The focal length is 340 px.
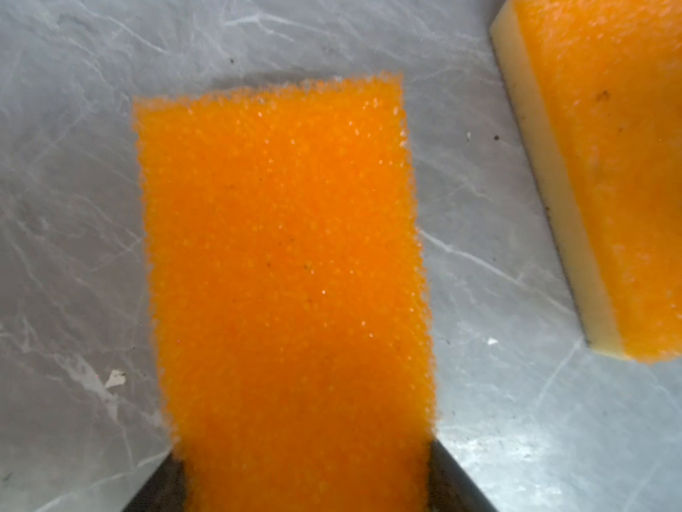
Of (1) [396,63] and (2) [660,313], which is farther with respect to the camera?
(1) [396,63]

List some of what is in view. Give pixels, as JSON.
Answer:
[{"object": "orange-topped sponge", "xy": [287, 273]}]

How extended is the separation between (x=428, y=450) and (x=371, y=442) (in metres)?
0.016

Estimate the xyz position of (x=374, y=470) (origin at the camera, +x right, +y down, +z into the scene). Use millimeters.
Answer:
(8, 47, 83)

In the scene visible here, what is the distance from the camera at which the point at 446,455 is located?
86 mm

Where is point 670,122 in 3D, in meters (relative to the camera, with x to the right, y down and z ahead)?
(0.099, -0.038, 0.114)

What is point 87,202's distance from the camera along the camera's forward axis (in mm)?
122

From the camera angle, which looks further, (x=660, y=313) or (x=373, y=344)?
(x=660, y=313)

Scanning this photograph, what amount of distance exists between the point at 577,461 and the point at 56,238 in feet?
0.664

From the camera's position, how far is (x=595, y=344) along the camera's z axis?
0.413ft

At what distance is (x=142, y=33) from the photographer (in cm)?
12.7

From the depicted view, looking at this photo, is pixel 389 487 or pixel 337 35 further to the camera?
pixel 337 35

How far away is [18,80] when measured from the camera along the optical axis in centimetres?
12.3

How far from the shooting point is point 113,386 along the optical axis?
119mm

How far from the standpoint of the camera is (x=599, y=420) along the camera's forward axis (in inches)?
5.06

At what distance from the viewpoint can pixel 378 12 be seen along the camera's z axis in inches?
5.23

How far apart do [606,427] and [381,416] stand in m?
0.095

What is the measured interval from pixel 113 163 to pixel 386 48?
0.111m
